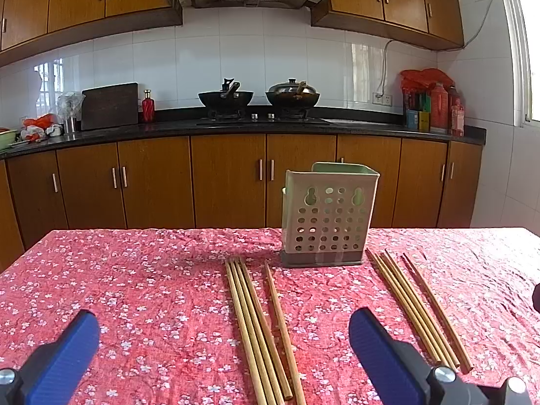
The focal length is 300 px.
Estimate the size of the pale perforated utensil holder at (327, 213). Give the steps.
Real span ≈ 15.7 cm
Edge pixels: (328, 265), (332, 162)
Span in the image = √((332 - 328)² + (265 - 162)²) = 103 px
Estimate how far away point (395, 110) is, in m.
1.93
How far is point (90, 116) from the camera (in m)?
1.85
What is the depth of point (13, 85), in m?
1.79
